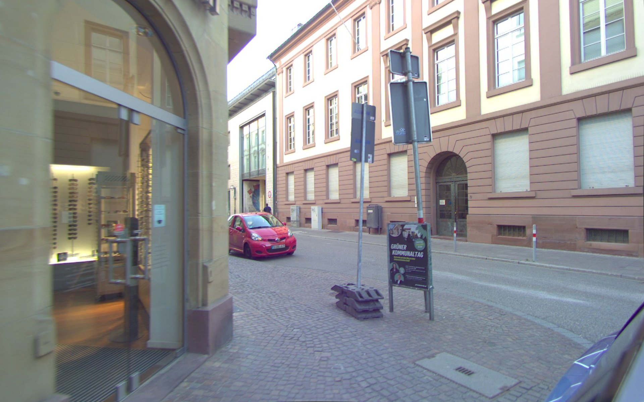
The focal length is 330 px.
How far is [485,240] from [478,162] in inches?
116

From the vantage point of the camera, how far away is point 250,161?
1284 inches

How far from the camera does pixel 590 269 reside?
810 centimetres

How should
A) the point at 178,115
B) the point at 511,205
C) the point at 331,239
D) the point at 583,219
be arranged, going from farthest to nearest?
1. the point at 331,239
2. the point at 511,205
3. the point at 583,219
4. the point at 178,115

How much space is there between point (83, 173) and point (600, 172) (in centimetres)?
1372

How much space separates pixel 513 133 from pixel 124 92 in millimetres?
13083

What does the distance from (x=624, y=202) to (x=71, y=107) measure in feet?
45.7

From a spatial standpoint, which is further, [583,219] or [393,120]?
[583,219]

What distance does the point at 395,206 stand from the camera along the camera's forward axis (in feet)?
54.7

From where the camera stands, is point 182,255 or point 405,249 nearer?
point 182,255

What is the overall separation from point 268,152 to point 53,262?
905 inches

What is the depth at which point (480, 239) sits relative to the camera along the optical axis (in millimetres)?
12998

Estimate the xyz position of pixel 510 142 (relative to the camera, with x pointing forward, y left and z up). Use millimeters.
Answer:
(12302, -7120, 1962)

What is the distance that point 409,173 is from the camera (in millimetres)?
16003

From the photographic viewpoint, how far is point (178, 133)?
3.47 metres

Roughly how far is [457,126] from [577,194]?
4.94 meters

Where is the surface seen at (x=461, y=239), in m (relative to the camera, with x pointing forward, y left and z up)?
(13.67, -5.89, -1.67)

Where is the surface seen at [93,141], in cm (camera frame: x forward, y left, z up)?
(646, 435, 104)

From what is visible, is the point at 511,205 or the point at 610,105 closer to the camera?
the point at 610,105

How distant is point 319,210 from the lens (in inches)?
854

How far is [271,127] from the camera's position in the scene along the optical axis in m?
28.2

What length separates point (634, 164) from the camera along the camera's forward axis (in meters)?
9.52

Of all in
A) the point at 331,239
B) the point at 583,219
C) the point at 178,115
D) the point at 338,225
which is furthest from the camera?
the point at 338,225
